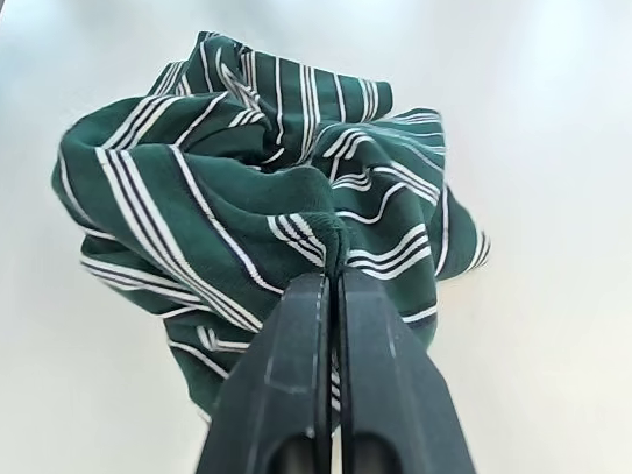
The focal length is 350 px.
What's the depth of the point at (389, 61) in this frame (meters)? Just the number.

0.277

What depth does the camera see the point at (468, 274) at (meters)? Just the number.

0.163

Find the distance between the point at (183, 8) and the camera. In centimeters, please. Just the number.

38.7

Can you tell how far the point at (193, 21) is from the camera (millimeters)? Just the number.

366

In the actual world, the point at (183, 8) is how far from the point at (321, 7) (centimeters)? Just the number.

14.8

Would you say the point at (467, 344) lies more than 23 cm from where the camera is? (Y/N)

N

